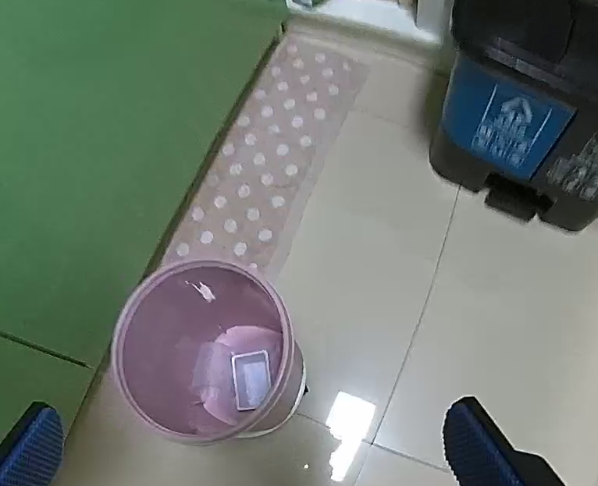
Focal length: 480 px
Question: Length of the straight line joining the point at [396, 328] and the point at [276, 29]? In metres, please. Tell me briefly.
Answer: Going straight from the point at [396, 328] to the point at [276, 29] covers 0.66 m.

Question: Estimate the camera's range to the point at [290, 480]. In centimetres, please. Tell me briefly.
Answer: In this image, the depth of the point at [290, 480] is roughly 70 cm.

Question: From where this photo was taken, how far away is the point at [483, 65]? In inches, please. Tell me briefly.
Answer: From where the picture was taken, the point at [483, 65] is about 23 in away.

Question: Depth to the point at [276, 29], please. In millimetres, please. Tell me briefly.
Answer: The point at [276, 29] sits 962 mm from the camera.

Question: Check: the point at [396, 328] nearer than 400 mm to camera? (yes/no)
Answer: no

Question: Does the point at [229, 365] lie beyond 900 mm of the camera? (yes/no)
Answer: no

